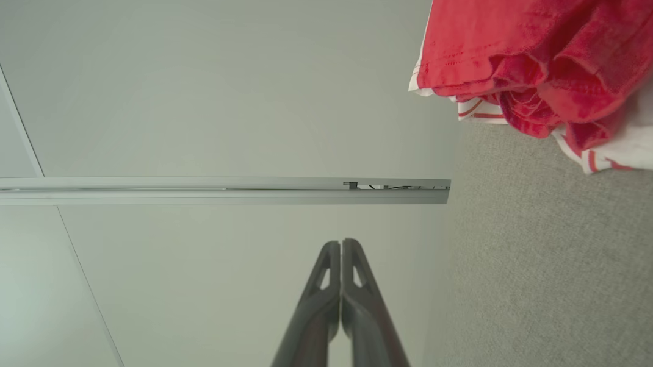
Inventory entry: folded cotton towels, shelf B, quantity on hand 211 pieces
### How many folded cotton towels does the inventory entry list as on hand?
The entry lists 211 pieces on hand.

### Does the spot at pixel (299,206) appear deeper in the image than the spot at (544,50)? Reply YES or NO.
YES

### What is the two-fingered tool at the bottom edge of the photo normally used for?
Gripping and picking things up

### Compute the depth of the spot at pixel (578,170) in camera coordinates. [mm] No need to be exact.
172

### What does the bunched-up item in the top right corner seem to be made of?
Fabric

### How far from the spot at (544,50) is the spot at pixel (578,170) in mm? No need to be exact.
86

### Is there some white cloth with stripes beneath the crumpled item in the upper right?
Yes, white cloth with stripes shows beneath it.

